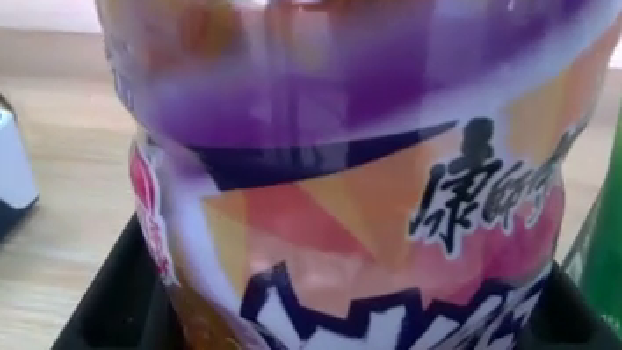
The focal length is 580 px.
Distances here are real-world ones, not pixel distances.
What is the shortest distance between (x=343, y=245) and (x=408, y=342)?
17 millimetres

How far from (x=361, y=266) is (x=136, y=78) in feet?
0.110

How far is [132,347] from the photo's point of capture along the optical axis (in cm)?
8.0

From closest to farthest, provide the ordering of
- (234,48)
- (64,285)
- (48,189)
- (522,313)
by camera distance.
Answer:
(234,48) → (522,313) → (64,285) → (48,189)

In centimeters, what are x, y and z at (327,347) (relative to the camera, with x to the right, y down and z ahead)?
(0.2, 2.2, 7.2)

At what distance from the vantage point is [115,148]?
1.477 ft

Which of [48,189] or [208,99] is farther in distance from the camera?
[48,189]

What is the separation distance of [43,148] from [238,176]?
1.423 feet

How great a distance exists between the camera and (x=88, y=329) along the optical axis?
0.082 metres

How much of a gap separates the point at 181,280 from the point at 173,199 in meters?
0.013

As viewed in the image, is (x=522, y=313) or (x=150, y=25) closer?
(x=150, y=25)

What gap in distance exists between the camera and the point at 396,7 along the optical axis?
0.178 feet

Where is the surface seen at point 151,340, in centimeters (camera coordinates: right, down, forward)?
(-2.3, 2.4, 8.1)

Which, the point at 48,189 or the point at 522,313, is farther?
the point at 48,189

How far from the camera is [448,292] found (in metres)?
0.071

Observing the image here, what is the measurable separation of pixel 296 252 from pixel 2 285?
305 millimetres

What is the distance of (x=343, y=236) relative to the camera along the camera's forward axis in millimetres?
65

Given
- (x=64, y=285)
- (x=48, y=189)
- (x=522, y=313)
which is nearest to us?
(x=522, y=313)

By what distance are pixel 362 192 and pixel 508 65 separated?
0.064 ft

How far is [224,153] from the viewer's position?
0.063 meters

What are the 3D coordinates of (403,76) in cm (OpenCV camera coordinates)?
(0.9, -1.0, 5.8)

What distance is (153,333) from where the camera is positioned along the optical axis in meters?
0.082

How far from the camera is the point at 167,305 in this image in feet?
0.286
